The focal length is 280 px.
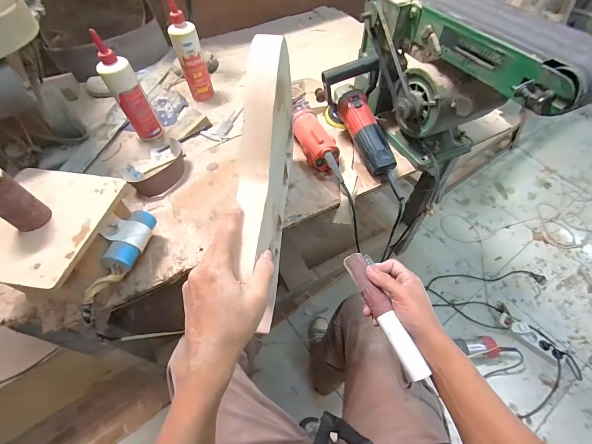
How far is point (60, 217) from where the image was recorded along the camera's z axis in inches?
17.10

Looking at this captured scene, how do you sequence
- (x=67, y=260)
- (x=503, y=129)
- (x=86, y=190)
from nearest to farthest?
(x=67, y=260) → (x=86, y=190) → (x=503, y=129)

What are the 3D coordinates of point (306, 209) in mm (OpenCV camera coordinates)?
(22, -25, 585)

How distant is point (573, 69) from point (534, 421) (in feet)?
3.809

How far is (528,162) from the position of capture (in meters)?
1.530

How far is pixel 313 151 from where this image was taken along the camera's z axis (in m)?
0.606

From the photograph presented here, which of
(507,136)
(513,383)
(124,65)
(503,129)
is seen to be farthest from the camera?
(507,136)

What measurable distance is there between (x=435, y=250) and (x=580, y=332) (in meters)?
0.599

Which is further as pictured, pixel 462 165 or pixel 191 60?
pixel 462 165

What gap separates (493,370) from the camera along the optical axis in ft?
3.400

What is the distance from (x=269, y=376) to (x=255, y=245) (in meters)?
0.914

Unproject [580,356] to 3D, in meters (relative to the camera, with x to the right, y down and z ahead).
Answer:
(1.083, 0.511, 1.067)

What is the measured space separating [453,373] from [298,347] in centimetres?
81.9

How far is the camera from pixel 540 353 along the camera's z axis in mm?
1041

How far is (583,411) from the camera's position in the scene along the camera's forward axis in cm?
97.5

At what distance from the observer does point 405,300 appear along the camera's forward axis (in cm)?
40.0

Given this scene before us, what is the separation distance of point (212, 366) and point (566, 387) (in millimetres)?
1366

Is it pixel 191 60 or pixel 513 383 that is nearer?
pixel 191 60

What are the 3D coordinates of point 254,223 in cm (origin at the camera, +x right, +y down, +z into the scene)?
(-4.9, 0.1, 33.5)

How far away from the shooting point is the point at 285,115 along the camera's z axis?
39.2 centimetres

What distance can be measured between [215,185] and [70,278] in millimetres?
313

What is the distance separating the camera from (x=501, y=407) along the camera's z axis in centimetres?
34.2
